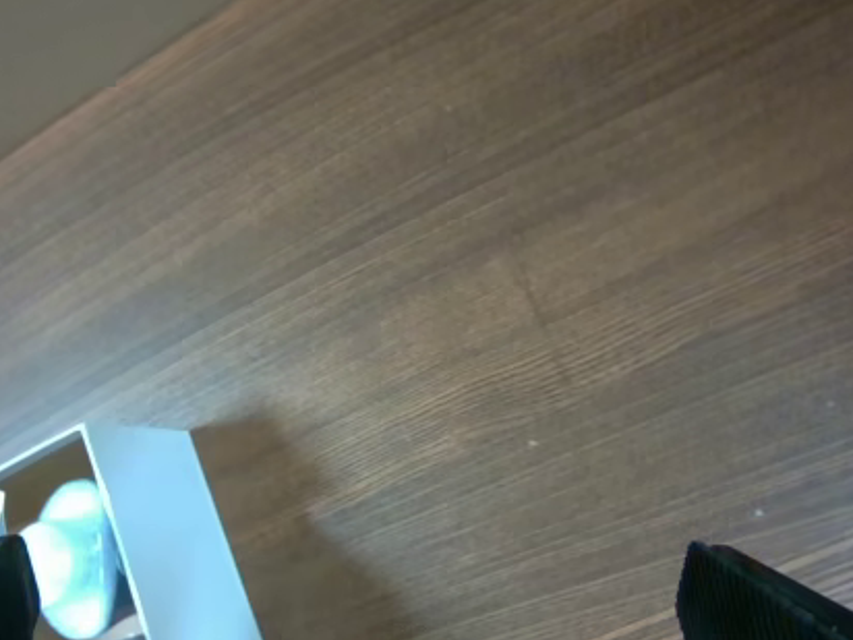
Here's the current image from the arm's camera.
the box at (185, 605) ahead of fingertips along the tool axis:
7.6 in
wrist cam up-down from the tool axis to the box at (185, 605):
down by 8.6 in
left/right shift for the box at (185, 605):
left by 4.1 in
